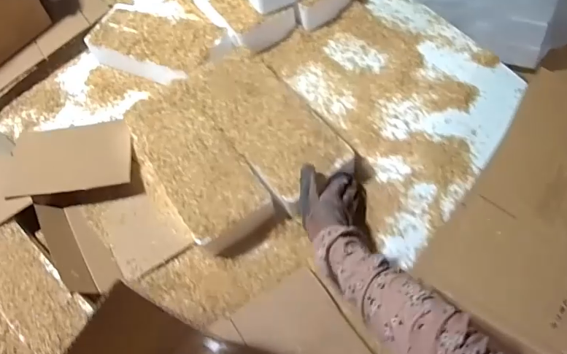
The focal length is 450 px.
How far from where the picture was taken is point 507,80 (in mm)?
771

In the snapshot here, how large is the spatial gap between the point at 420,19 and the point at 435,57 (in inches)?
4.20

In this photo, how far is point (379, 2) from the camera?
89.0 centimetres

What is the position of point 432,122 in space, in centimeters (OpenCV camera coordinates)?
(26.0, -8.8, 75.1)

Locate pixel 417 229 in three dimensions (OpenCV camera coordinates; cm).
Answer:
(20.4, 8.5, 66.7)

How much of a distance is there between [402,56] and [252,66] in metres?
0.295

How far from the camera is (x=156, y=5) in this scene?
0.958 meters

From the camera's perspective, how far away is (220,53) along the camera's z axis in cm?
77.1

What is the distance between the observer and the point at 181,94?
729 millimetres

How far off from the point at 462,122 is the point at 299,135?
302 millimetres

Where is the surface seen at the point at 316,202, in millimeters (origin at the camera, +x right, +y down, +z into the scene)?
(43, 34, 581)

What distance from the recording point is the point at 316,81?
81.5cm

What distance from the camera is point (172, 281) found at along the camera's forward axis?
2.174ft

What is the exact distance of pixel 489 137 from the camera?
2.368 ft

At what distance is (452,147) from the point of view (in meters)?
0.723
